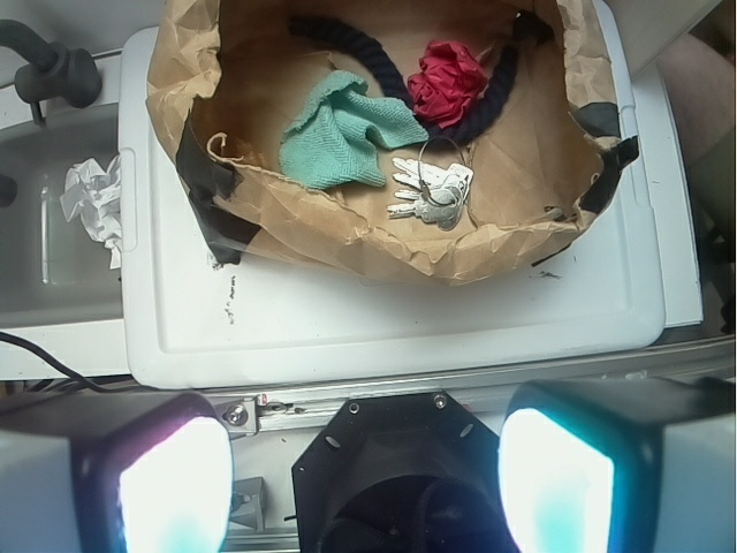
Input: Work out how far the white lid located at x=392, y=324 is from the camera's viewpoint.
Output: 27.8 centimeters
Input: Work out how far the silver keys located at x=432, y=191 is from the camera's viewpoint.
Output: 28.2 centimeters
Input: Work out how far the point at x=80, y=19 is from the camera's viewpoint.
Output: 27.5 centimeters
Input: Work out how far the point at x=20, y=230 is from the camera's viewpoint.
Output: 31.5 centimeters
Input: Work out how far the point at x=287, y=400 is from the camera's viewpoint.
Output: 27.5 centimeters
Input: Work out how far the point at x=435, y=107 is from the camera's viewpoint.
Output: 25.6 centimeters
